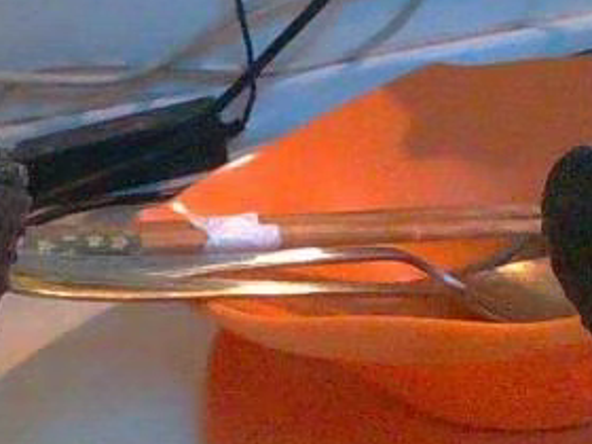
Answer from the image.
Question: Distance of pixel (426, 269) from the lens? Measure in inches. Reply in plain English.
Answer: Measured from the camera, pixel (426, 269) is 9.2 in away.

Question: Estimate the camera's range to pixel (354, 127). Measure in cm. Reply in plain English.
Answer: From the lens, pixel (354, 127) is about 31.4 cm away.

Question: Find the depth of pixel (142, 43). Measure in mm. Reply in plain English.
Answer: The z-distance from the camera to pixel (142, 43) is 524 mm.

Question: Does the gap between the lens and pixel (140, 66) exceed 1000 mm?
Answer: No.

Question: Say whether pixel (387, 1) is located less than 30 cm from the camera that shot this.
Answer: No.

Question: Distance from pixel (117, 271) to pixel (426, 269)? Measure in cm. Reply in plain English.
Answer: Measured in 3D, the distance from pixel (426, 269) to pixel (117, 271) is 8.1 cm.

